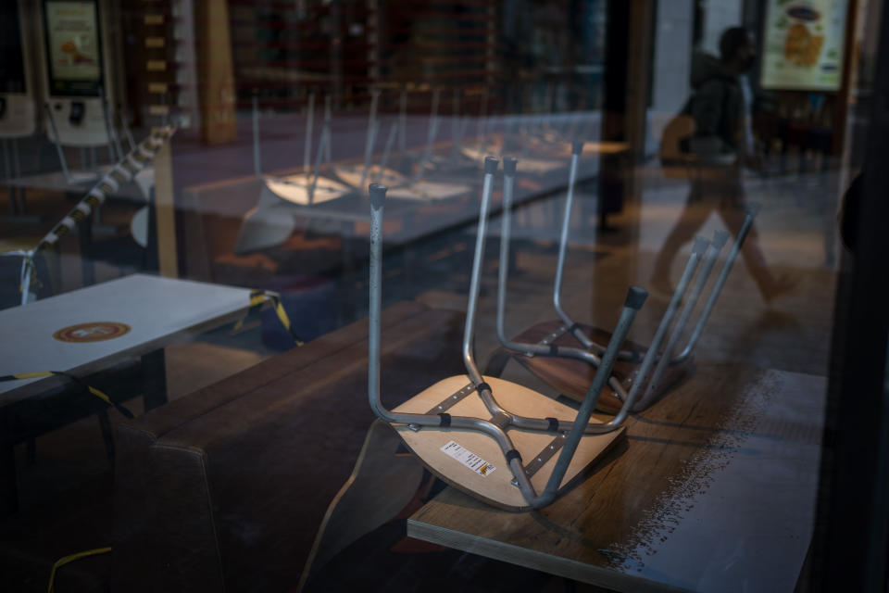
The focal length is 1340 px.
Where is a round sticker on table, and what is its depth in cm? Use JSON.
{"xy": [92, 332], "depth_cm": 301.8}
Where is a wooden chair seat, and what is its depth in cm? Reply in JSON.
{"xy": [487, 447], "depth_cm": 261.9}
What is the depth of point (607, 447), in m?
2.673
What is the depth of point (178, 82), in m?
4.385
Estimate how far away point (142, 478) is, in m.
2.644
